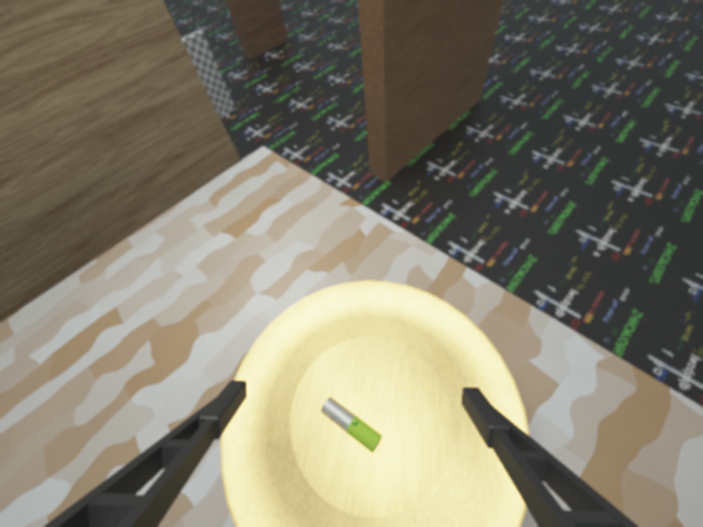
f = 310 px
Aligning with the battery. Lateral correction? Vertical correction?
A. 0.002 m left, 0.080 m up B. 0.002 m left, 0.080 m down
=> B. 0.002 m left, 0.080 m down
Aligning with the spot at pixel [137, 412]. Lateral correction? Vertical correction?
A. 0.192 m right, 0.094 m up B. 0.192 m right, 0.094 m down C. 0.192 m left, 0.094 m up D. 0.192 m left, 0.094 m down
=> D. 0.192 m left, 0.094 m down
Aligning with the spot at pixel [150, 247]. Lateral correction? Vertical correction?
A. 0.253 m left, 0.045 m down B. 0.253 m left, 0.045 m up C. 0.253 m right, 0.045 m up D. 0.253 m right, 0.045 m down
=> B. 0.253 m left, 0.045 m up
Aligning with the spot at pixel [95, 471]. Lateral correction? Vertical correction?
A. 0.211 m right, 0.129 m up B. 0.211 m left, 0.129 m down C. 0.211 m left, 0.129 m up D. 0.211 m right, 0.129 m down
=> B. 0.211 m left, 0.129 m down
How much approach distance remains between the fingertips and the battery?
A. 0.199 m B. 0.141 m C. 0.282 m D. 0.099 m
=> D. 0.099 m
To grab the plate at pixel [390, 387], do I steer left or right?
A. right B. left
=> A. right
